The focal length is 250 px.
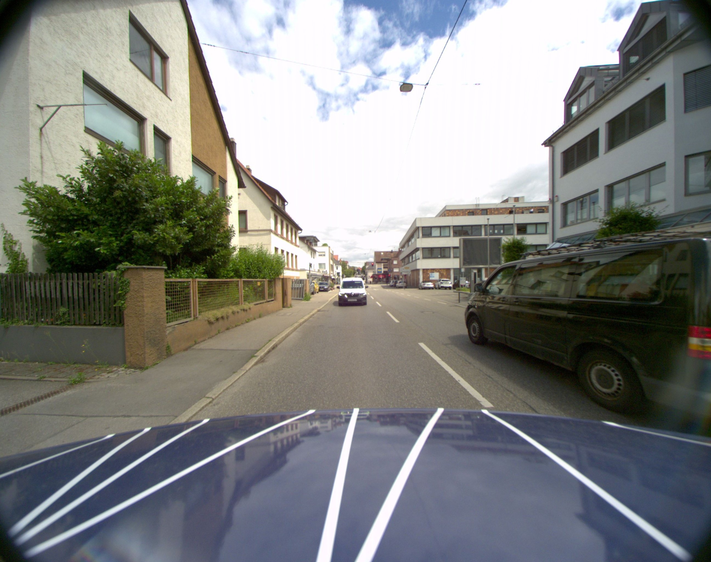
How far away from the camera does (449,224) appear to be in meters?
42.2

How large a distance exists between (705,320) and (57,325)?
9.77 meters

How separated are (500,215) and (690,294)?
45.4 metres

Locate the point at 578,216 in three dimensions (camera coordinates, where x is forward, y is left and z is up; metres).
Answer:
(14.86, -13.21, 3.99)

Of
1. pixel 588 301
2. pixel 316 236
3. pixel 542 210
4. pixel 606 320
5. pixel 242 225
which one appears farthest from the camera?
pixel 316 236

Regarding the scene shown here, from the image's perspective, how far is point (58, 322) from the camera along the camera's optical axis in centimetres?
528

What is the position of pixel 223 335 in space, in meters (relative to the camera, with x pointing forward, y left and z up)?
(6.89, 3.67, -1.42)

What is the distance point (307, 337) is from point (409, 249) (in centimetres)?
4926

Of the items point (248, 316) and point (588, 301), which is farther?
point (248, 316)

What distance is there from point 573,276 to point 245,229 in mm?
20926

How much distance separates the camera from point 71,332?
443 cm

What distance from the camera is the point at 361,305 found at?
16765 mm

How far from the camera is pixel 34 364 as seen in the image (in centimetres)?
425

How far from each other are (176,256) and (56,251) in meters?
1.80

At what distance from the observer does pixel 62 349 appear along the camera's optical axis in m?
4.28

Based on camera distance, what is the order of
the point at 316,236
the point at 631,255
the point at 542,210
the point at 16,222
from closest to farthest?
1. the point at 631,255
2. the point at 16,222
3. the point at 542,210
4. the point at 316,236

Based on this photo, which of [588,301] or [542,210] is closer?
[588,301]

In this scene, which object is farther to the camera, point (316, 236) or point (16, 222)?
point (316, 236)

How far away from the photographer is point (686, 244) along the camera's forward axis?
244cm

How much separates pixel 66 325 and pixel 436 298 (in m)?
20.9

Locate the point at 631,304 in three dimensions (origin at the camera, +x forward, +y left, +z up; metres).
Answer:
(2.86, -3.15, -0.24)

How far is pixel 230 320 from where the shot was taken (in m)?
7.30

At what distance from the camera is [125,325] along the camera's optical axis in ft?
13.8
